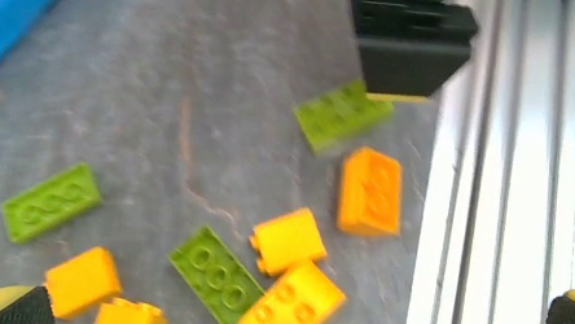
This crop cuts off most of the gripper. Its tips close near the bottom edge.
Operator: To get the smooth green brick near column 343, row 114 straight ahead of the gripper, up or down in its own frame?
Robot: down
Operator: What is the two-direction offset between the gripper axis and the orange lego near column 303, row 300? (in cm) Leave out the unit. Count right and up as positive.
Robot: [0.3, -14.0]
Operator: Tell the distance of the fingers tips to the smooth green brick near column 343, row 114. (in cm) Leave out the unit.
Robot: 27.1
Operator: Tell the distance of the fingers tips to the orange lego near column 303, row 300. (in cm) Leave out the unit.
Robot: 20.0
